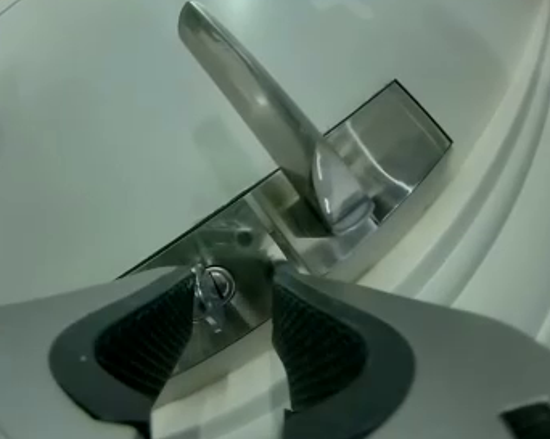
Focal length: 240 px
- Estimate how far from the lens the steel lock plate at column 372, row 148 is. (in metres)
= 0.166
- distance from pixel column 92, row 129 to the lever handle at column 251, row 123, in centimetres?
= 14.2
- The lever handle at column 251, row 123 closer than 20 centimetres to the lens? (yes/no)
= yes
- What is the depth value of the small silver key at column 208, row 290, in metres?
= 0.142
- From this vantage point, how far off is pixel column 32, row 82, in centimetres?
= 14.0
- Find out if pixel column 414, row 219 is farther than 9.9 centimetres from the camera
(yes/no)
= yes
